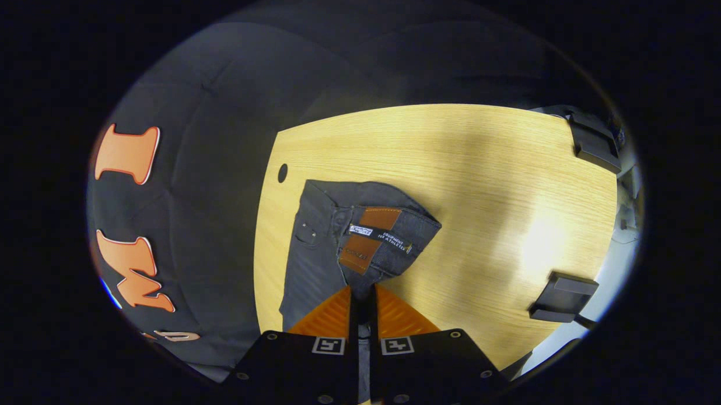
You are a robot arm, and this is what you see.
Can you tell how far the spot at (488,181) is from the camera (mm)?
That's 165 mm.

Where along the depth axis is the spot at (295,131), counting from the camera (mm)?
I'd say 462 mm.

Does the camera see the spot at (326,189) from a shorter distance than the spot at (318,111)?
yep

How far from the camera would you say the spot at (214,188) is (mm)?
It's roughly 426 mm from the lens.

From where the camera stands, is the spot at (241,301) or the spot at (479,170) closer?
The spot at (479,170), I think.

